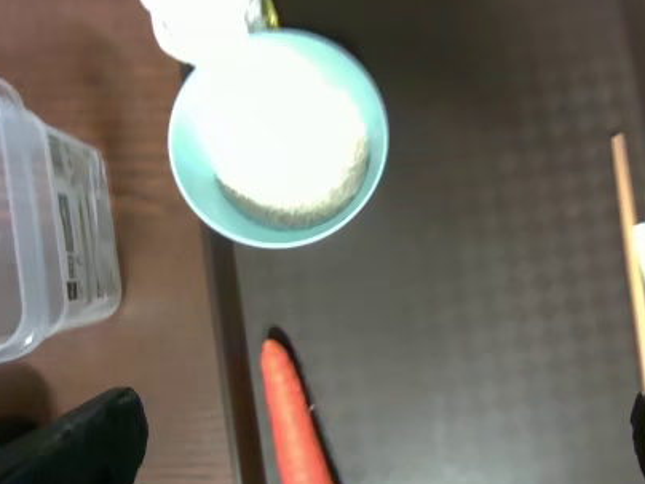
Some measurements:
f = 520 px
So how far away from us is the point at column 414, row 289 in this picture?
It's about 32.2 cm away.
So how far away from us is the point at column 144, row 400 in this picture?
It's about 34.2 cm away.
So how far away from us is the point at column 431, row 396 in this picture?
It's about 31.7 cm away.
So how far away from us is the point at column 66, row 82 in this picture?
It's about 35.7 cm away.
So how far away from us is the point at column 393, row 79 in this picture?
It's about 32.9 cm away.
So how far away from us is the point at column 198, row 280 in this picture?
It's about 34.1 cm away.
